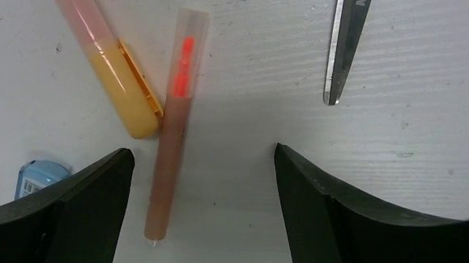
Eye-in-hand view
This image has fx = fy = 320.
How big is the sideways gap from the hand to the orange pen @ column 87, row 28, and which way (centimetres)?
5 to the left
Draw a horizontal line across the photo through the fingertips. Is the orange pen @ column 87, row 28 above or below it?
above
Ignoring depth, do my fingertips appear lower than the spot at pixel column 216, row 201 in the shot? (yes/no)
no
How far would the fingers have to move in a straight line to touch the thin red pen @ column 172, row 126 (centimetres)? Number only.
2
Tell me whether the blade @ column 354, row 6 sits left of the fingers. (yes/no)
no
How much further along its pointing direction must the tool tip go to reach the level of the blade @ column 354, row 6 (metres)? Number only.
0.03
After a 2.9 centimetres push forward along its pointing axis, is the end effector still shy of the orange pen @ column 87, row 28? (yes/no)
yes
